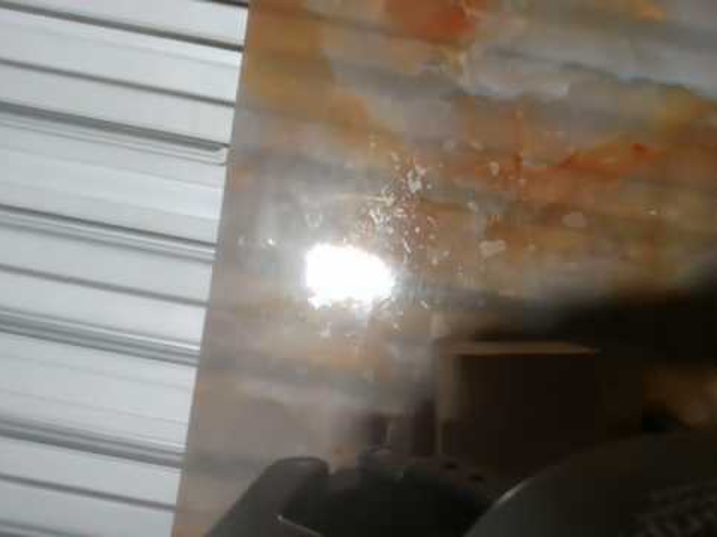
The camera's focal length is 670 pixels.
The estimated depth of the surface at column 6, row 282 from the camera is 12.3 inches.
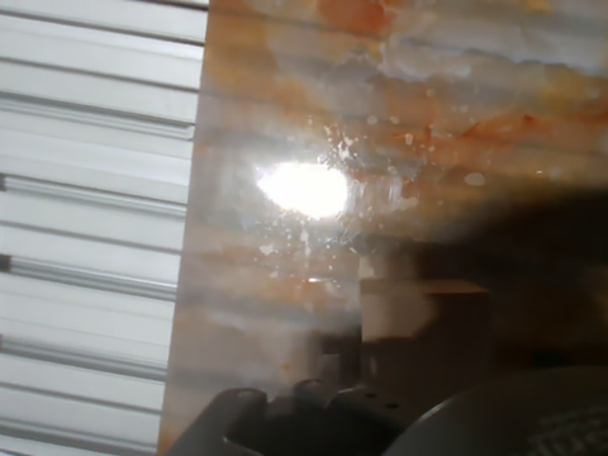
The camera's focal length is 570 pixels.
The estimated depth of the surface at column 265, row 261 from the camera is 12.7 inches.
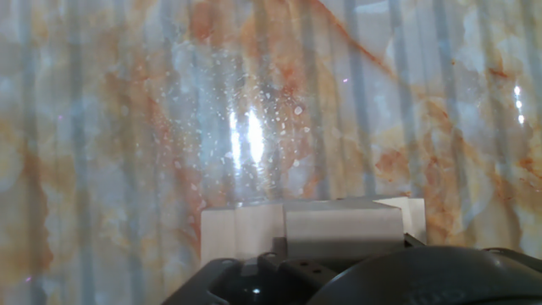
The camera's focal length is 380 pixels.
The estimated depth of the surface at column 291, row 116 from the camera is 14.8 inches.
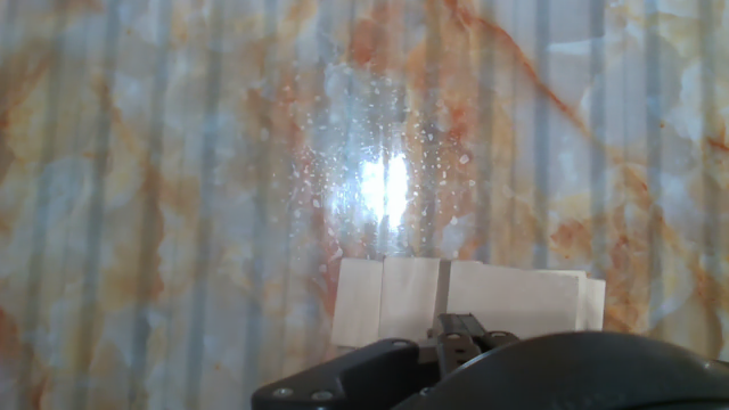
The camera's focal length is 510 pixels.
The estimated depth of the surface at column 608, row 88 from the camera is 16.7 inches.
